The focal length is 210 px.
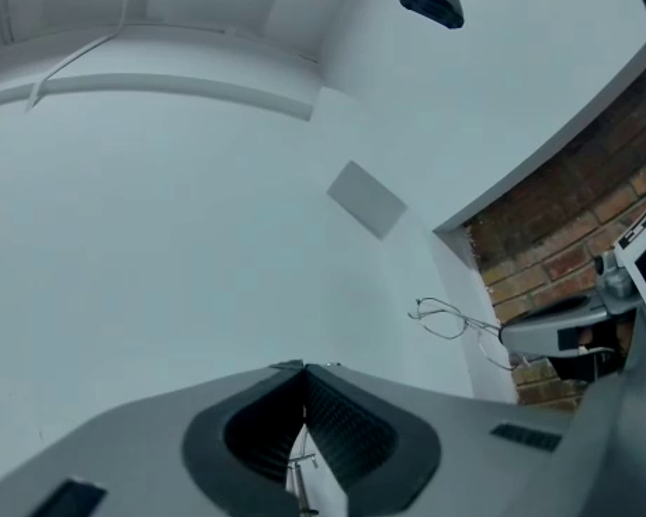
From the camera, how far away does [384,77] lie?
2.315ft

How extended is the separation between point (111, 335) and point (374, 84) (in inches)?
46.06

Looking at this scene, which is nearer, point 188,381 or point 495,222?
point 188,381

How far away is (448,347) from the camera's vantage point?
0.443m

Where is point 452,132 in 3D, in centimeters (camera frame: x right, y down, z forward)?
(35.8, -34.0, 48.9)

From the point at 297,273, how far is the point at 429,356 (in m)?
0.391

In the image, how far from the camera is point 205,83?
63.2 centimetres

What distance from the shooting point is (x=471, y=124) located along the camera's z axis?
0.441m

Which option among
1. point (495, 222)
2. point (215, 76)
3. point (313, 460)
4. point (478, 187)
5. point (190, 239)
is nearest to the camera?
point (313, 460)

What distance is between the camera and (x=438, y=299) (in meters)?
0.485

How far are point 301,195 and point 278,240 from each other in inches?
7.34

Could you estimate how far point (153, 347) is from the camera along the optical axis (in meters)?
0.284

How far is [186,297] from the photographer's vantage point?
1.152 ft

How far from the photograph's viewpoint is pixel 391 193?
0.575 metres

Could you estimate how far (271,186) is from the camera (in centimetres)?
58.6

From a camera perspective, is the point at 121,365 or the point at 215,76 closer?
the point at 121,365

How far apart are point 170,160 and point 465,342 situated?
875 millimetres

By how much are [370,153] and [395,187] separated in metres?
0.142

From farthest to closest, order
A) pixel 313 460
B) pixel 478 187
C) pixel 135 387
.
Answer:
1. pixel 478 187
2. pixel 313 460
3. pixel 135 387

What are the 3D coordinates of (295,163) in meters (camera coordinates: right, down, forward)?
(-0.090, -0.325, 0.685)

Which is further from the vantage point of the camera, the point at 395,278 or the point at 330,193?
the point at 330,193

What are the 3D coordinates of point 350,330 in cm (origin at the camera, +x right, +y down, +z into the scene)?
(6.6, 17.0, 48.4)

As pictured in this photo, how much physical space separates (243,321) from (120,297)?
24.4 centimetres
